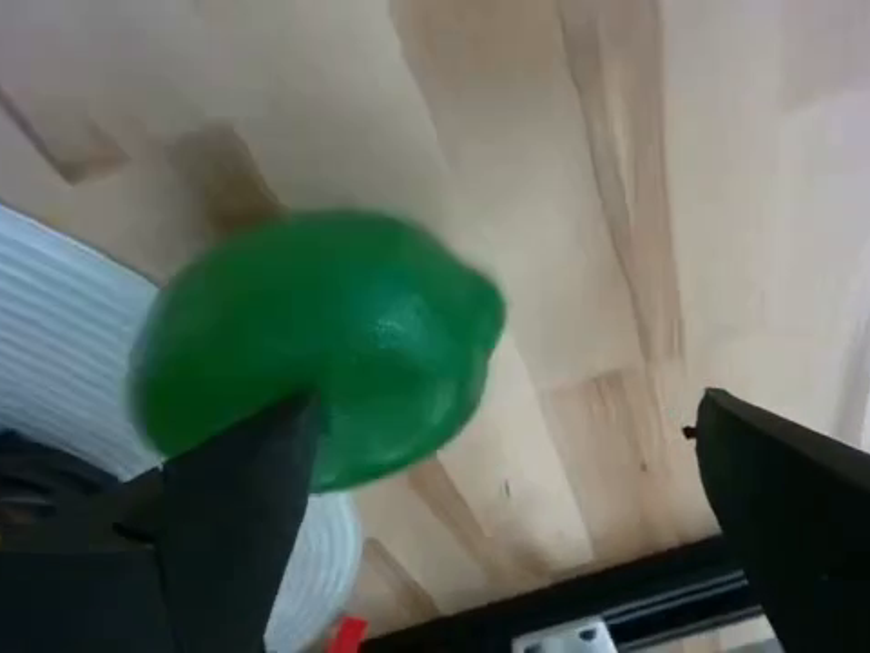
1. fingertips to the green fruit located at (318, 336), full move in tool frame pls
left by 4.0 cm, up by 1.1 cm, forward by 1.6 cm
